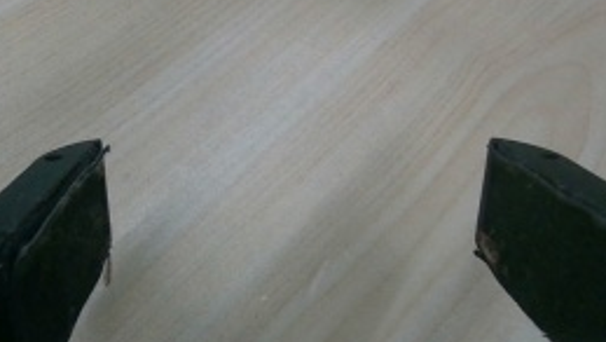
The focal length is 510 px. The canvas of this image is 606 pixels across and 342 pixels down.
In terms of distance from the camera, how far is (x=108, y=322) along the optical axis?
0.352 feet

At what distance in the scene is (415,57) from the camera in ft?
0.493

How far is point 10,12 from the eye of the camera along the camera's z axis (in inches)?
5.21

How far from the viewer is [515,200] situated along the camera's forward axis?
8.6 centimetres

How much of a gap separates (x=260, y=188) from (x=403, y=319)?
0.044m

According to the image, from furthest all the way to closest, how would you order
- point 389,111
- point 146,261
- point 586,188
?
point 389,111
point 146,261
point 586,188

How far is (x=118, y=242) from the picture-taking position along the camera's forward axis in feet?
0.374

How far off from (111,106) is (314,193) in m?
0.057

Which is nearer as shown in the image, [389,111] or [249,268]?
[249,268]

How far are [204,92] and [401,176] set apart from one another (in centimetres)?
5.6

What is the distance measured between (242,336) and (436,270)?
4.8cm

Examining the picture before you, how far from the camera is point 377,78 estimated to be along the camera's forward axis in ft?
0.475

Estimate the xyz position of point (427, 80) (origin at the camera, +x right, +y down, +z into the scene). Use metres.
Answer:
(0.035, -0.026, 0.148)

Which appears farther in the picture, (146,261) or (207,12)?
(207,12)

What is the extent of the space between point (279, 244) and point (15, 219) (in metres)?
0.066

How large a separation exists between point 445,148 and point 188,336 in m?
0.081

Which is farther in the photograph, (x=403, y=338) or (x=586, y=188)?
(x=403, y=338)

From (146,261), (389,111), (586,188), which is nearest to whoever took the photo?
(586,188)

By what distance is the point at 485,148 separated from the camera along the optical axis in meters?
0.142

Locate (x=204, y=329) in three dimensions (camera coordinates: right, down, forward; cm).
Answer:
(-2.1, 3.4, 11.0)

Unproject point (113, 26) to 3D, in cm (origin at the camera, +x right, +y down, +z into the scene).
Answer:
(-5.4, -4.1, 13.6)

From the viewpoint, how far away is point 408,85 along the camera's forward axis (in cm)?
14.6

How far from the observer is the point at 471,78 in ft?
0.494
